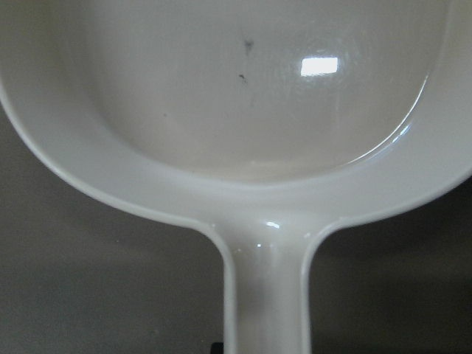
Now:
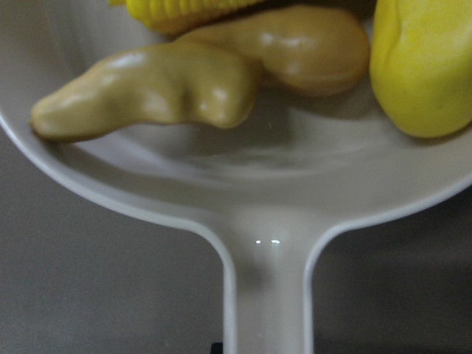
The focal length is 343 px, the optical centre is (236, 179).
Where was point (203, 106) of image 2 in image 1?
moved
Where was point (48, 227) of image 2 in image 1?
[45, 219]
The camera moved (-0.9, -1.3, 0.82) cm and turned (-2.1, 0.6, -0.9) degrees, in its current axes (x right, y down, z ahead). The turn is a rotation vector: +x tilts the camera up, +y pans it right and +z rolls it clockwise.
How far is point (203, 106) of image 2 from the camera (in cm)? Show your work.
Match in image 1: it moved, so can't triangulate
Estimated depth ≈ 14.6 cm
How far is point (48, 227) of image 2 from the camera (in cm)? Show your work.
Match in image 1: (45, 219)
Lens distortion: small
With the camera's turn undone = (45, 219) rotated by (2.1, -0.6, 0.9) degrees = (40, 203)
Parallax in y = 203 - 227 = -24 px
Pixels from centre = 203 - 179 = 24 px
Depth = (focal length · move down - pixels from centre · move ahead) / parallax = (343 · (-1.3) - 24 · 0.82) / (-24) = (-445.9 - 19.68) / (-24) = -465.58 / (-24) = 19.4 cm
